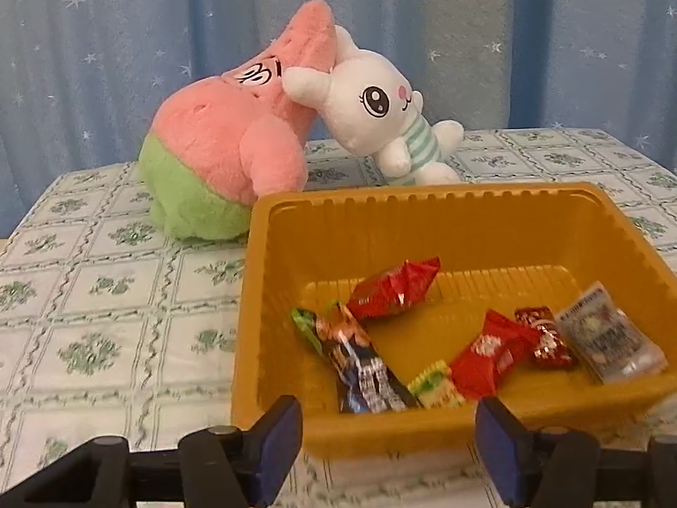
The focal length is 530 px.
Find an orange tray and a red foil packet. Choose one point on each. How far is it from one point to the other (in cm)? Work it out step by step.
Orange tray: pixel (512, 245), depth ≈ 40.4 cm
Red foil packet: pixel (395, 289), depth ≈ 34.5 cm
Gap in the image plane ≈ 9.8 cm
Depth gap = 40.4 - 34.5 = 5.9 cm
Distance = √(gap in the image plane² + depth gap²) = √(9.8² + 5.9²) = 11.4 cm
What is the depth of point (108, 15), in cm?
65.1
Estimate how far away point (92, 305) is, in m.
0.37
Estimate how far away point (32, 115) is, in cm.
74.2
